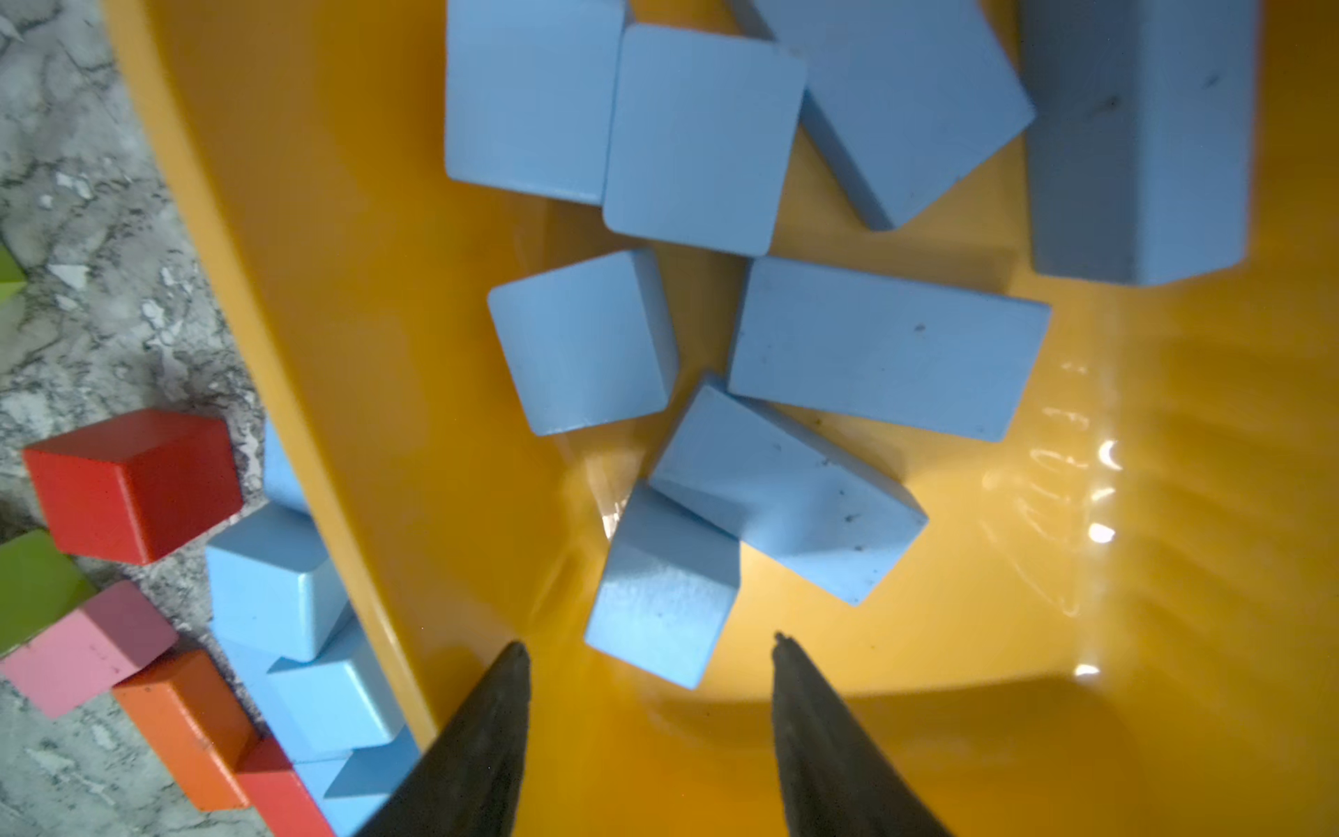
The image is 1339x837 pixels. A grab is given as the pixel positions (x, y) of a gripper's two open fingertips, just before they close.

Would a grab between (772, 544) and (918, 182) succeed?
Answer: No

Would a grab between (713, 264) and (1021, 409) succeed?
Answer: Yes

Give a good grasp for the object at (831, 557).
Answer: [[679, 332], [944, 511]]

